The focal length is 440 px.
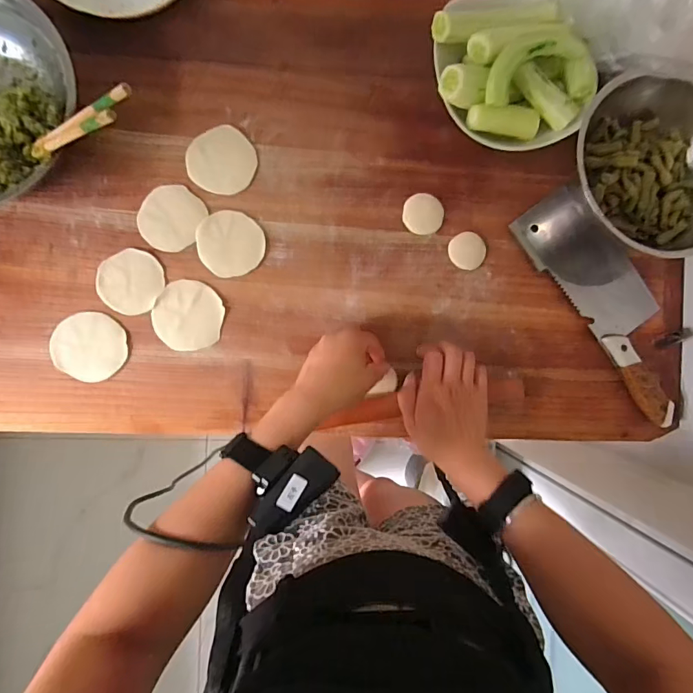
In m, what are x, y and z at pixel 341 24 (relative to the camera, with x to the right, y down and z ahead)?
(-0.003, -0.367, 0.502)

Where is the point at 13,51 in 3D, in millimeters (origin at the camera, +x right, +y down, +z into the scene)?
(-340, -304, 487)

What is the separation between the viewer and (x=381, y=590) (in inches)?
14.48

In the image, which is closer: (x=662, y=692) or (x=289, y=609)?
(x=662, y=692)

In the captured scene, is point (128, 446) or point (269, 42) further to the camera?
point (128, 446)

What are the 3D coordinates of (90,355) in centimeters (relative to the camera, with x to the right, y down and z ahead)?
(-26.8, 1.0, 49.0)

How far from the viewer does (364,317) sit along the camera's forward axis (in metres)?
0.50

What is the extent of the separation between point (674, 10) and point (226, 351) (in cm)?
54.4

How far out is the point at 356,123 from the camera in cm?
49.7

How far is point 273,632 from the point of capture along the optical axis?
361mm

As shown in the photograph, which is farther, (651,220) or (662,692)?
(651,220)

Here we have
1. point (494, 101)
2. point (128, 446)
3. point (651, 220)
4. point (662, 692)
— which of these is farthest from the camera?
point (128, 446)

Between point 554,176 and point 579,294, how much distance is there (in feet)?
0.46

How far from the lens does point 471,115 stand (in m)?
0.45

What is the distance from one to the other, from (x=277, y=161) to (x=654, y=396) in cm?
51.8

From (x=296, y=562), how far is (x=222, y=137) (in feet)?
1.48

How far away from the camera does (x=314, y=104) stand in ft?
1.64

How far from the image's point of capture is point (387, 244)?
1.638 feet

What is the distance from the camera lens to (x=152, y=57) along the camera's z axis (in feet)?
1.59

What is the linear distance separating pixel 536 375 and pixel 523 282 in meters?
0.11

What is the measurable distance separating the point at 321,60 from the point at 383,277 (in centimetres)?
25.4

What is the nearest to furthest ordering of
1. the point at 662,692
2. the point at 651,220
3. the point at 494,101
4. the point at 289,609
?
the point at 662,692 < the point at 289,609 < the point at 494,101 < the point at 651,220

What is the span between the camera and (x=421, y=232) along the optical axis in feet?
1.64
